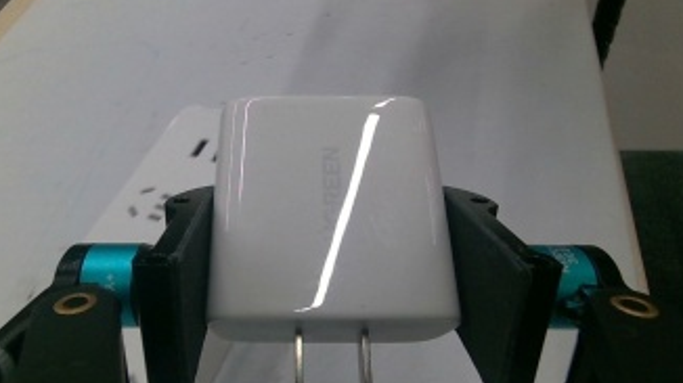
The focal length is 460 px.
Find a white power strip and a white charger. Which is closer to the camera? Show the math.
White power strip: pixel (174, 170), depth ≈ 24.2 cm
White charger: pixel (332, 271), depth ≈ 9.0 cm
Depths: 9.0 < 24.2
Closer: white charger
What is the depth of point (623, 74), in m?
1.029
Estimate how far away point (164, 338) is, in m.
0.078
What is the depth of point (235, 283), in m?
0.090
